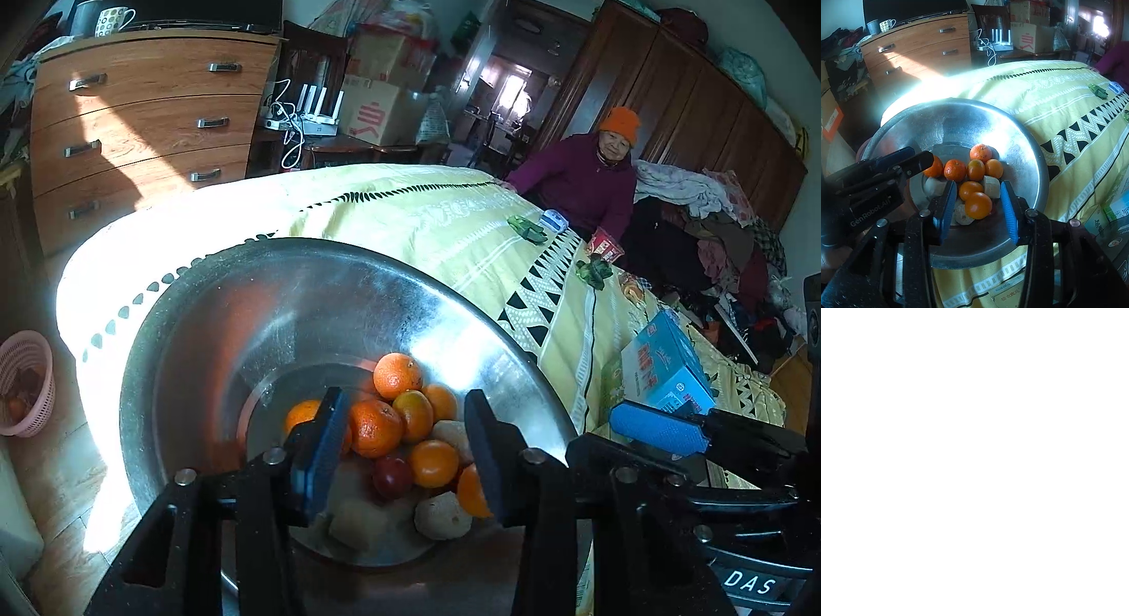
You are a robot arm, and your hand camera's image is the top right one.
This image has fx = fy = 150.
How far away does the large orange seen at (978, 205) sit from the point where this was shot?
About 188 millimetres from the camera.

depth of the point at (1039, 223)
The depth is 66 millimetres.

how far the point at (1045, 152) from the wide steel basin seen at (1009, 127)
Roughly 102 millimetres in a straight line.

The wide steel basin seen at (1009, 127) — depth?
Roughly 263 millimetres.

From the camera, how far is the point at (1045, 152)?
Close to 287 millimetres.

